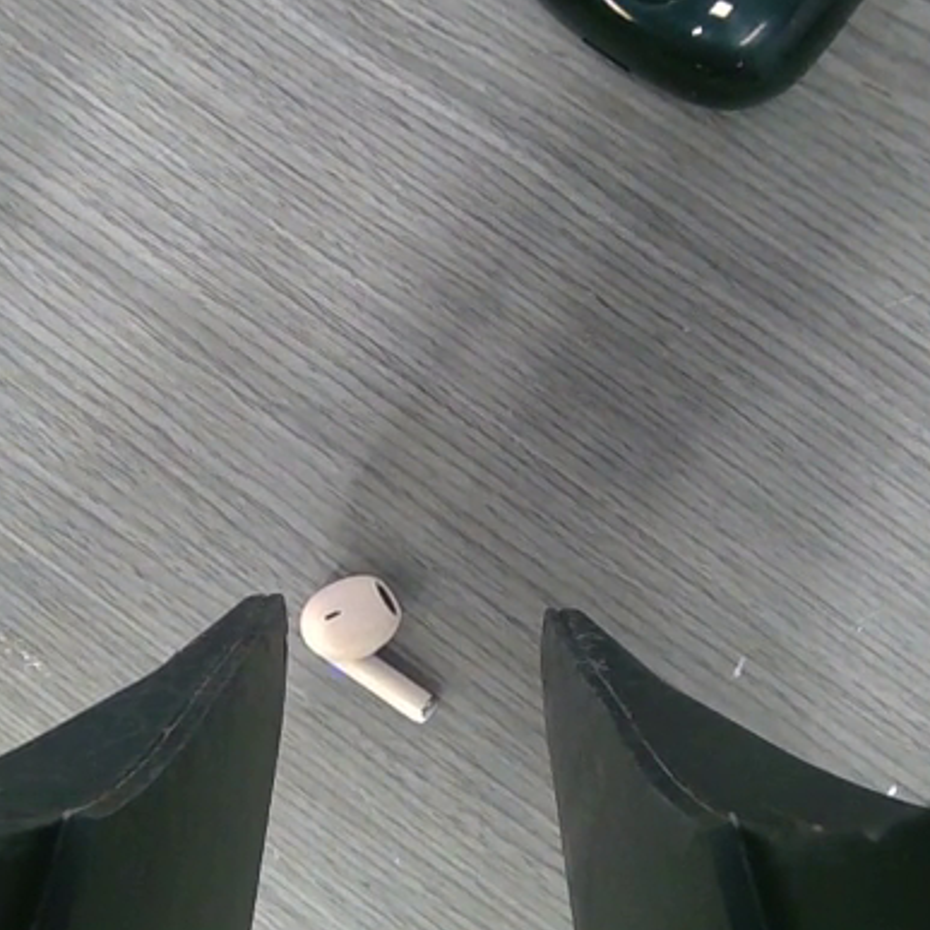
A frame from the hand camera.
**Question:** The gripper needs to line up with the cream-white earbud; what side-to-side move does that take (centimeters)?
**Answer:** Left: 1.1 centimetres

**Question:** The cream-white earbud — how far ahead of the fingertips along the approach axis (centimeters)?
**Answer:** 1.4 centimetres

